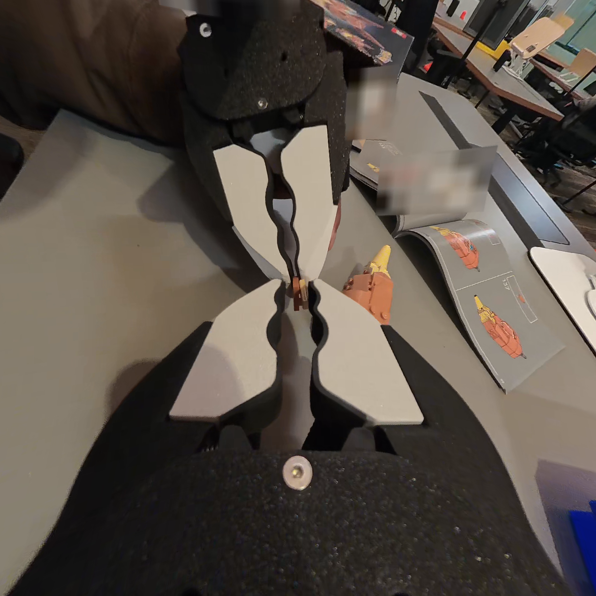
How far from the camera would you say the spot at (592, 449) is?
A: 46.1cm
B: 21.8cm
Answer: B
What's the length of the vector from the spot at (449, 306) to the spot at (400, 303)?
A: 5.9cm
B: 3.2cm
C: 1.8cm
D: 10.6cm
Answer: A
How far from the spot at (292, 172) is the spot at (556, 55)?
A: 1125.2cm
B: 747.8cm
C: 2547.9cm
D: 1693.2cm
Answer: B
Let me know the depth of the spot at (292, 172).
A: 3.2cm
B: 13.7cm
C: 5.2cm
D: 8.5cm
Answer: B
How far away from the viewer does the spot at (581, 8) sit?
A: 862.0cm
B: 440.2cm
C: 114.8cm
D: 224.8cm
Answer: B
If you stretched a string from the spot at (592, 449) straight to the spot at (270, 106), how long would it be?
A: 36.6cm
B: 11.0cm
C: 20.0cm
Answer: A
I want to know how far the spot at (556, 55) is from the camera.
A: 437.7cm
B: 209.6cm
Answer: A
